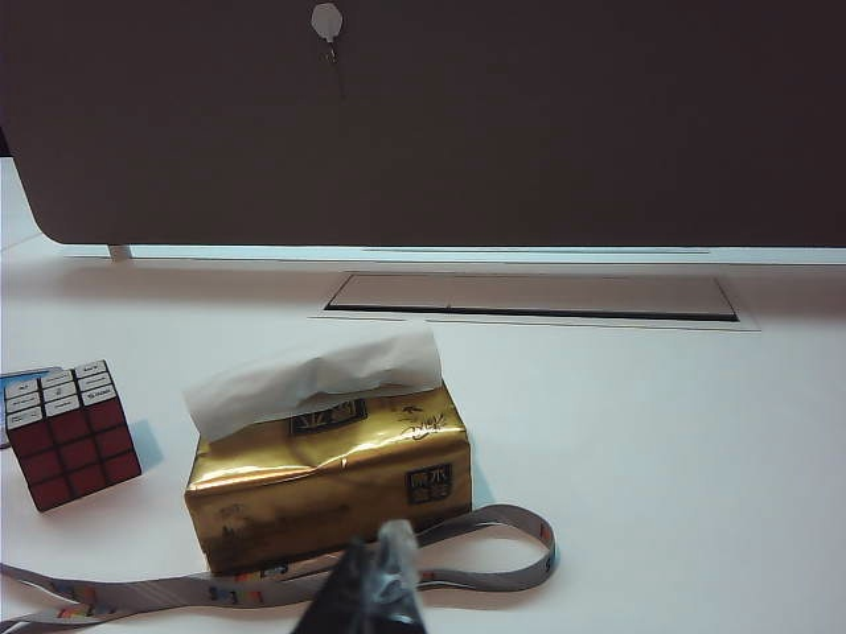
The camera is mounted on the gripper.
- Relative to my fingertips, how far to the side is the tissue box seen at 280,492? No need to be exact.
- left by 6 centimeters
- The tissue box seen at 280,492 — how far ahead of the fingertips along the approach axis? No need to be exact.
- 13 centimeters
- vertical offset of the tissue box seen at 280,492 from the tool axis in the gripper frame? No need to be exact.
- down by 14 centimeters
